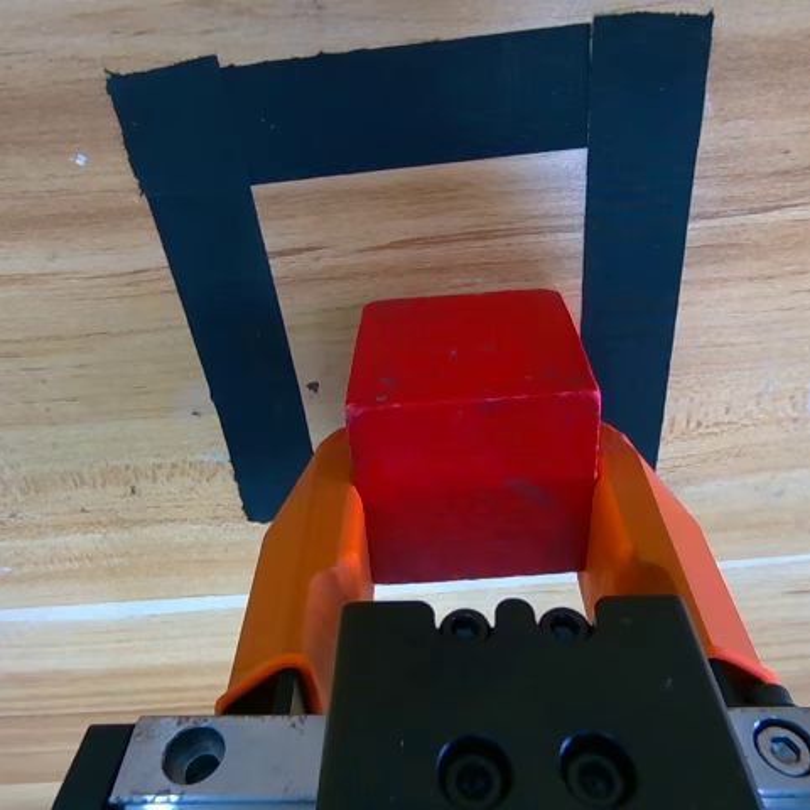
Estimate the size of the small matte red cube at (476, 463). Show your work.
Real span ~ 5.4 cm
Edge pixels: (465, 296), (484, 576)
Span in pixels = sqrt((484 - 465)**2 + (576 - 296)**2) = 281 px
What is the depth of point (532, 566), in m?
0.124
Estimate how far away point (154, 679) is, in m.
0.205
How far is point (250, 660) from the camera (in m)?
0.087
